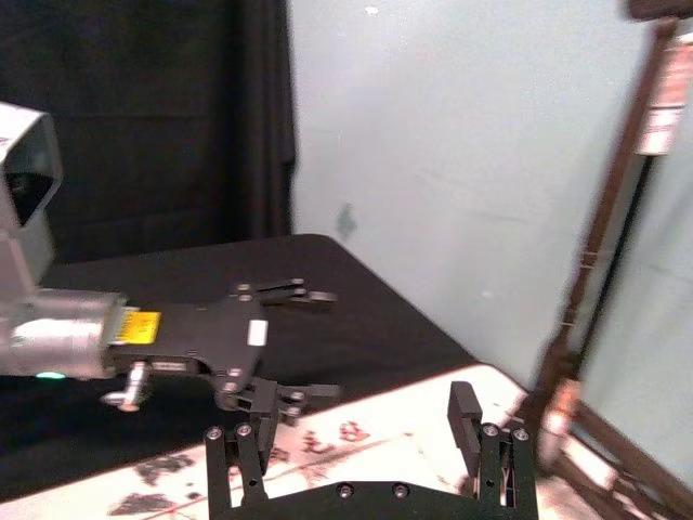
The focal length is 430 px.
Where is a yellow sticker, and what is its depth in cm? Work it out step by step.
Pixel: (141, 325)
Endpoints: (123, 327), (158, 328)
Size in pixels = √((158 - 123)² + (328 - 327)²) = 35 px
Real size ≈ 2.1 cm
Depth = focal length × real size / size in pixels = 430 × 2.1 / 35 = 25.8 cm
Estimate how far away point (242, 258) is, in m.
0.687
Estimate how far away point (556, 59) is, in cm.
36.5
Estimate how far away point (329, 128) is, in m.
0.743
